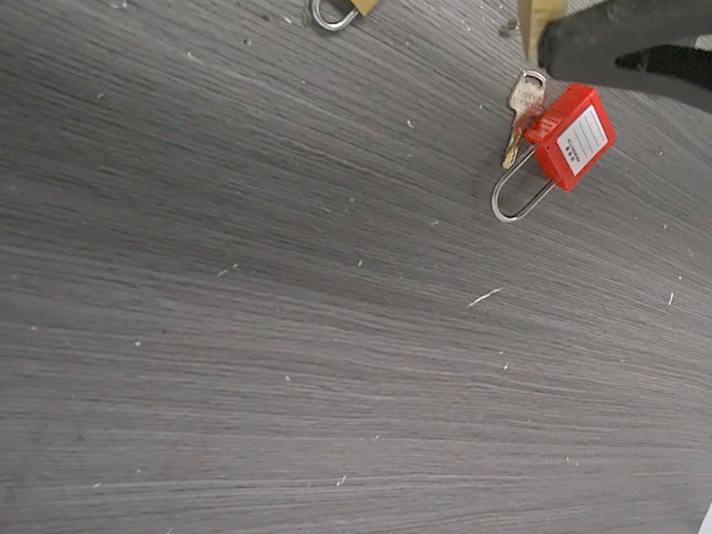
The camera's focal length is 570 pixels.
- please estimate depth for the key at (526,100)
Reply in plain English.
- About 11.7 inches.
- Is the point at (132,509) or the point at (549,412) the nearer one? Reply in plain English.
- The point at (132,509), it seems.
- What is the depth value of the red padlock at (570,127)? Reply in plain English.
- Roughly 11.5 inches.
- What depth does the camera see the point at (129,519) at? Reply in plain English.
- It's about 12.6 inches away.
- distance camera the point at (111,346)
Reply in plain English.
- Depth: 11.2 inches.
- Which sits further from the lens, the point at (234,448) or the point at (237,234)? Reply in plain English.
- Looks like the point at (234,448).
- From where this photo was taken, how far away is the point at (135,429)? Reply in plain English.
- 11.9 inches, roughly.
